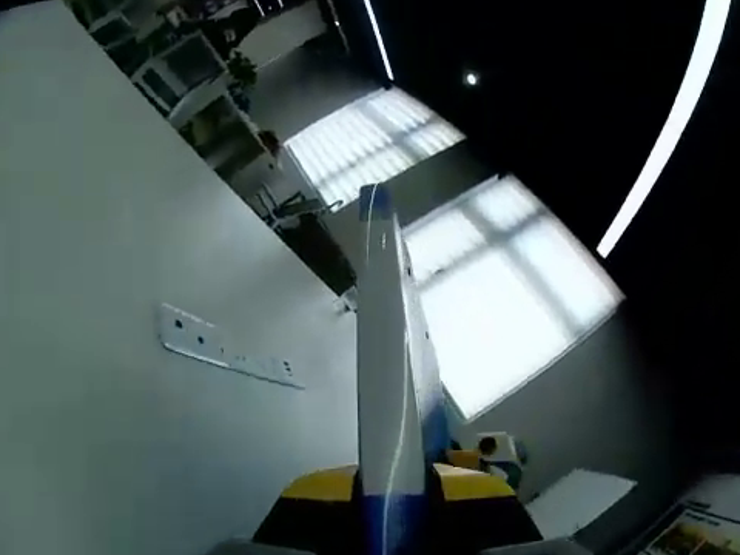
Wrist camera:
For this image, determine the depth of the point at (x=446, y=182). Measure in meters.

3.290 m.

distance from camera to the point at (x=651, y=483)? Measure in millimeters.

1424 mm.

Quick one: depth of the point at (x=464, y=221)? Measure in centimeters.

301.1 cm.

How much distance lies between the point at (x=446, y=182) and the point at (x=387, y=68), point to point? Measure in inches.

85.6 in.

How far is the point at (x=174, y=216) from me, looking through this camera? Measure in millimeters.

430 mm.

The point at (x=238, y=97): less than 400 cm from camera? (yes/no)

Yes.

